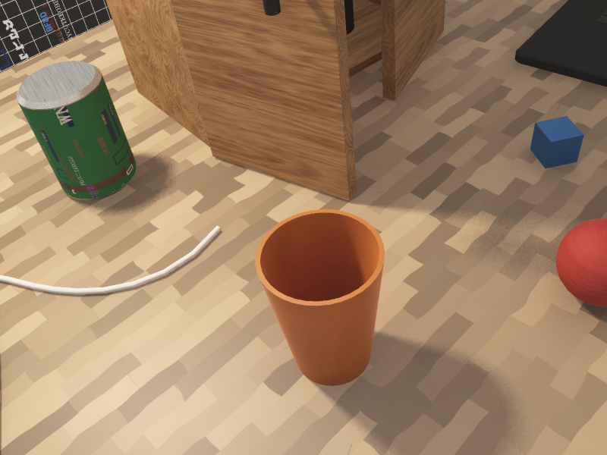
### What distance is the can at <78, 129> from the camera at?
52.5 centimetres.

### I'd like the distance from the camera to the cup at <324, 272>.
41.7 centimetres.

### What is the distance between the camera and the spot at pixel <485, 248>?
48.6 centimetres.

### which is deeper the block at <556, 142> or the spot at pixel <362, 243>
The block at <556, 142>.

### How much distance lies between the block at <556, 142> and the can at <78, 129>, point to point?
41.0 centimetres.

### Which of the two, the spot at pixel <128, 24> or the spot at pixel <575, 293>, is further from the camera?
The spot at pixel <128, 24>.

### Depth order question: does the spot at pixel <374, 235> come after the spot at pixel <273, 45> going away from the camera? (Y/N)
N.

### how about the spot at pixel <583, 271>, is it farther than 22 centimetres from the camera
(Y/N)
Y.

